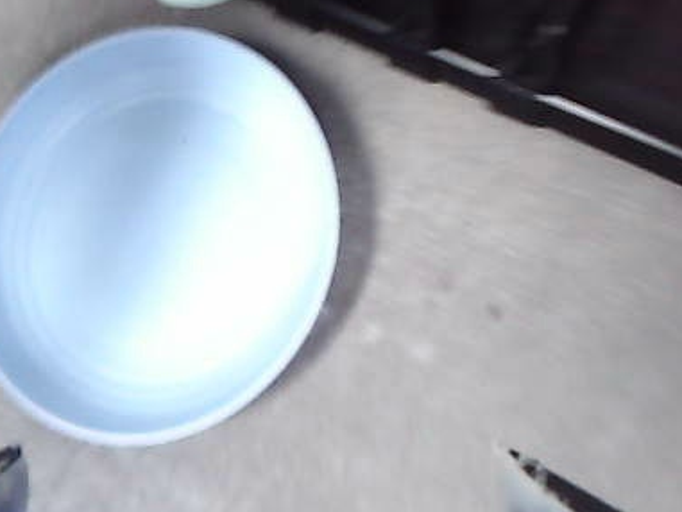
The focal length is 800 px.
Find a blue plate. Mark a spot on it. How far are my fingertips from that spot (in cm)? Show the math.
Where the fingertips would meet: pixel (275, 468), depth ≈ 13.4 cm
Blue plate: pixel (151, 235), depth ≈ 40.8 cm
Forward = object depth − fingertip depth = 40.8 − 13.4 = 27.4 cm
Right of the fingertips ≈ -6.3 cm
Down from the fingertips ≈ -6.5 cm
Distance = √(forward² + right² + down²) = √(27.4² + (-6.3)² + (-6.5)²) = 28.9 cm
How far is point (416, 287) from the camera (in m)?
0.36
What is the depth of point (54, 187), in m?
0.42
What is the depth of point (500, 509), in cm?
33.8
